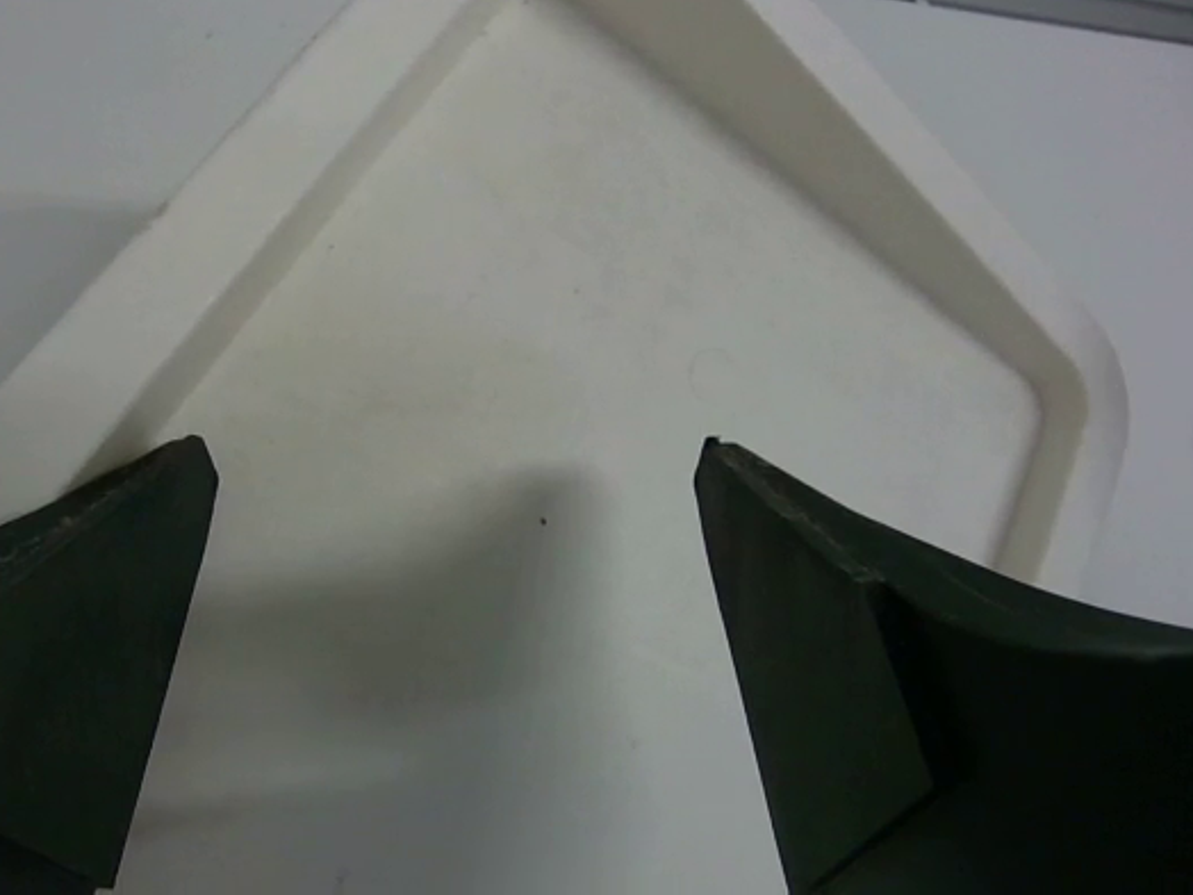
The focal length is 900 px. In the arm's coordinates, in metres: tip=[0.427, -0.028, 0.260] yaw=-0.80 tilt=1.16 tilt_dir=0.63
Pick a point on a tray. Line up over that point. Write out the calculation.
Tray: pixel (579, 210)
Going straight down, the gripper lands at: (429, 470)
Error right in the image ~ 0.030 m
Error up in the image ~ 0.052 m
Image right, in the arm's axes = (cos(yaw), sin(yaw)) = (cos(-0.80), sin(-0.80)) = (0.697, -0.717)
Image up, in the arm's axes = (-sin(yaw), cos(yaw)) = (0.717, 0.697)
Move = error right * image right + error up * image up = 0.030 * (0.697, -0.717) + 0.052 * (0.717, 0.697) = (0.058, 0.015) m
Target = tip + move = (0.427, -0.028) + (0.058, 0.015) = (0.485, -0.013) m
Distance to move = sqrt(0.058**2 + 0.015**2) = 0.060 m
Already lined up (within 0.02 m)? 0.060 >= 0.02, so no
